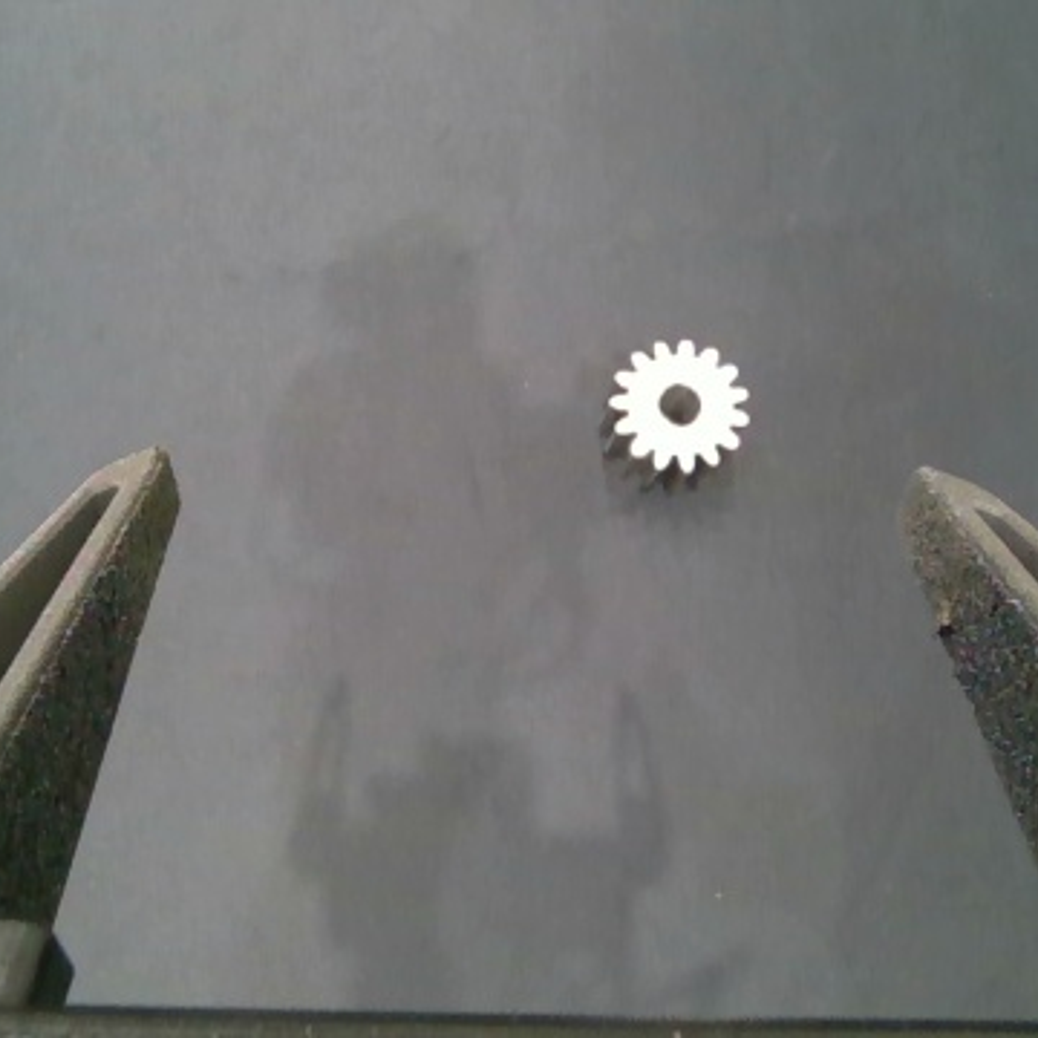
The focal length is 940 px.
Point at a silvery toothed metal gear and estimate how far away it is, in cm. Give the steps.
Position in the image: (676, 419)
Edges: (630, 466), (719, 360)
Size in pixels = √((719 − 630)² + (466 − 360)²) = 138 px
True size ≈ 5.1 cm
Depth = focal length × true size / size in pixels = 940 × 5.1 / 138 = 34.7 cm
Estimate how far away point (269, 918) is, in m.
0.336
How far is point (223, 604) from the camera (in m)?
0.359
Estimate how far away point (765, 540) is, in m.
0.361
